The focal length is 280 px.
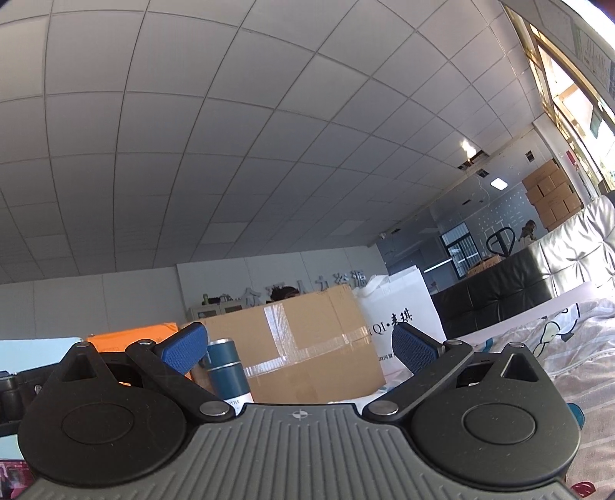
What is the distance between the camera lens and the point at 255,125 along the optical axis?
2.241 metres

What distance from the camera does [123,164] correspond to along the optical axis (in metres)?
2.037

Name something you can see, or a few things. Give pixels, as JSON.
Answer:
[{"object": "cartoon-print sheet", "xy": [569, 346]}]

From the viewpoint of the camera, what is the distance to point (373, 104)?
93.43 inches

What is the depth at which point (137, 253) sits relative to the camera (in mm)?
3472

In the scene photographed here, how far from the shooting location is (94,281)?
3.428 m

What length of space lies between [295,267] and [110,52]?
14.790ft

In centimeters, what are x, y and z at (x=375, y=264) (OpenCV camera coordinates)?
(175.9, 20.3, 635.3)

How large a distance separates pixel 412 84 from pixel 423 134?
944mm

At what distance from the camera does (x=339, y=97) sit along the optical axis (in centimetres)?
220.6

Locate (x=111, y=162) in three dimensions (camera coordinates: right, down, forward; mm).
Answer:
(-1555, -779, 1942)

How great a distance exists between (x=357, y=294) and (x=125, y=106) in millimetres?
1955

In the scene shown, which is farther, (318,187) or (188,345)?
(318,187)

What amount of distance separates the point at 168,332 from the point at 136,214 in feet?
9.010

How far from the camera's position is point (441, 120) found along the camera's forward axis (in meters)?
2.837

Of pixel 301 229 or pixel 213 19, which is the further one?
pixel 301 229

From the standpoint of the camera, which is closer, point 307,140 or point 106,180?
point 106,180

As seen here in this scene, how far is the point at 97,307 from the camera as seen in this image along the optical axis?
10.816 ft
